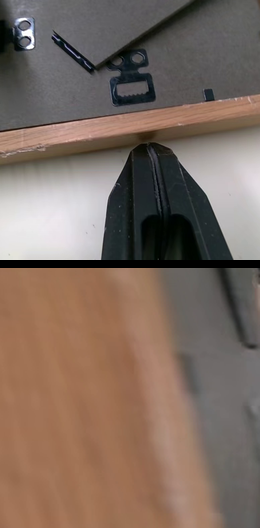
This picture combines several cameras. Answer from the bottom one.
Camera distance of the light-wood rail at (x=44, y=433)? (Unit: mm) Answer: I'd say 53 mm.
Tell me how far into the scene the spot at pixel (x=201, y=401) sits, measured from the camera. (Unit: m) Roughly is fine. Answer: The camera is 0.06 m from the spot at pixel (x=201, y=401).
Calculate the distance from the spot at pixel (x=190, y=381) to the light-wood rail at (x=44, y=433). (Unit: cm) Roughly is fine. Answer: roughly 2 cm
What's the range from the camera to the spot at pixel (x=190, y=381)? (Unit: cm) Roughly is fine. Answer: Maybe 6 cm.
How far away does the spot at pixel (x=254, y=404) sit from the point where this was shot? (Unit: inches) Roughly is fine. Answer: I'd say 4 in.
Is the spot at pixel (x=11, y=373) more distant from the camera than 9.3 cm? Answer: no
